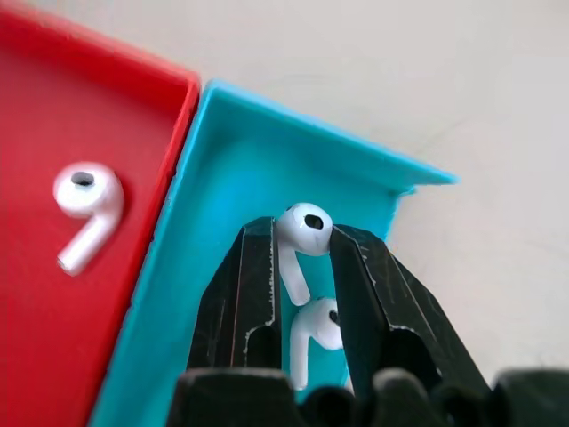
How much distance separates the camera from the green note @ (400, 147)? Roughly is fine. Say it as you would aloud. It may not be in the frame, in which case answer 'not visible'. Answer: not visible
Quick one: depth of the spot at (65, 180)? Roughly is fine. Say it as you would aloud. Answer: Ten centimetres.
Let me know the depth of the earbuds @ (303, 221). Roughly is fine. Say it as you would aloud. It may not be in the frame, in which case answer 'not visible'. Answer: Ten centimetres.
